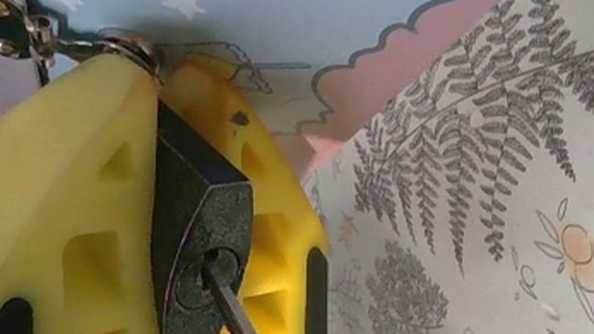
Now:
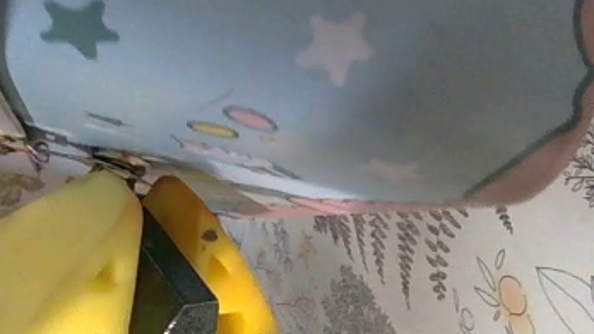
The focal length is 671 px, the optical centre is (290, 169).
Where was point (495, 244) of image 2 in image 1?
[557, 194]
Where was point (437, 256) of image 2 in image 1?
[492, 216]
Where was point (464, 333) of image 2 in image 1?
[525, 290]
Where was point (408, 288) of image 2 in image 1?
[461, 254]
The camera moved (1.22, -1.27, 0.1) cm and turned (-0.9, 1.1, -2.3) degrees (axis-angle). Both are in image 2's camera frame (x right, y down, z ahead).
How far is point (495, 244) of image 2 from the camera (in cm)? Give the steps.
In image 1: (557, 194)
Lens distortion: small
Corrected for the turn = (557, 194) rotated by (0.9, -1.1, 2.3) degrees = (541, 194)
Disparity in y = 194 − 244 = -50 px
Pixels from centre = 194 − 169 = 25 px
Depth = (focal length × move down − pixels from centre × move ahead) ÷ disparity = (671 × (-1.27) − 25 × 0.1) ÷ (-50) = (-852.17 − 2.5) ÷ (-50) = -854.67 ÷ (-50) = 17.1 cm
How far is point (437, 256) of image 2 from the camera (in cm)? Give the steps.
In image 1: (492, 216)
Lens distortion: small
Corrected for the turn = (492, 216) rotated by (0.9, -1.1, 2.3) degrees = (476, 213)
Disparity in y = 213 − 256 = -43 px
Pixels from centre = 213 − 169 = 44 px
Depth = (focal length × move down − pixels from centre × move ahead) ÷ disparity = (671 × (-1.27) − 44 × 0.1) ÷ (-43) = (-852.17 − 4.4) ÷ (-43) = -856.57 ÷ (-43) = 19.9 cm
